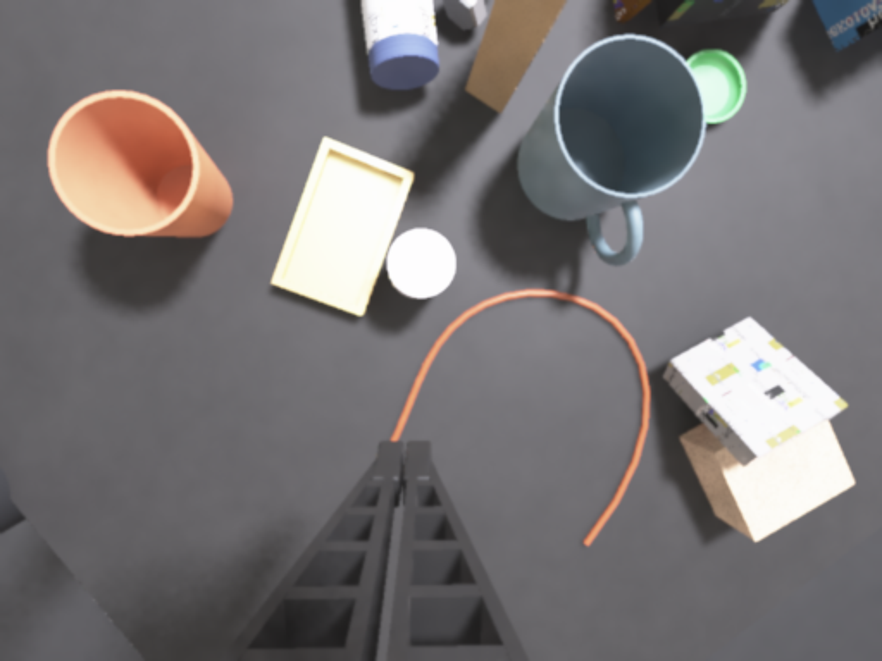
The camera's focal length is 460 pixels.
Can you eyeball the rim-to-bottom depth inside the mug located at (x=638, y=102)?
9.2 cm

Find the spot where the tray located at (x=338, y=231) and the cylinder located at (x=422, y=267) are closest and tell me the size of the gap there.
0.5 cm

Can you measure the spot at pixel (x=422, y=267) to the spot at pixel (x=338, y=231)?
8.7 cm

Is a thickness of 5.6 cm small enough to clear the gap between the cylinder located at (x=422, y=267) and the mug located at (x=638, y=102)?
Yes

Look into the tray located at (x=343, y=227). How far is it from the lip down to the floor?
1.0 cm

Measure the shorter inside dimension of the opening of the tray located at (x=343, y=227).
6.1 cm

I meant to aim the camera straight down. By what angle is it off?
7°

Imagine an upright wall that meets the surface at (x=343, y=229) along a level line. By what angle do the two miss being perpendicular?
0°

